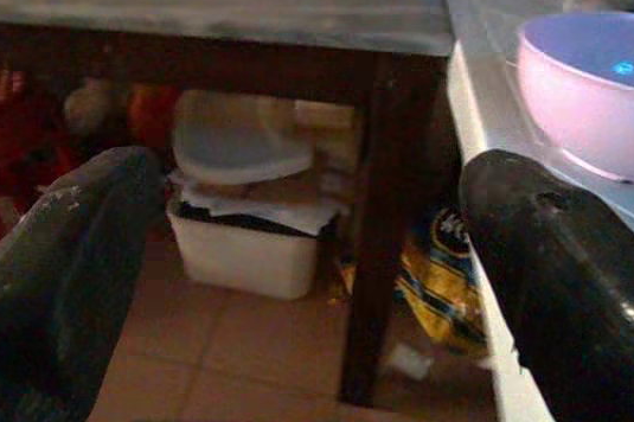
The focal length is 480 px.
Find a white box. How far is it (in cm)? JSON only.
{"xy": [229, 256], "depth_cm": 96.3}
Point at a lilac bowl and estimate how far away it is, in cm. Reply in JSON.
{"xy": [590, 114], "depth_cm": 22.6}
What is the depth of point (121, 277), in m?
0.08
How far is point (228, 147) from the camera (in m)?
0.97
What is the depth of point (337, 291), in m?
1.02
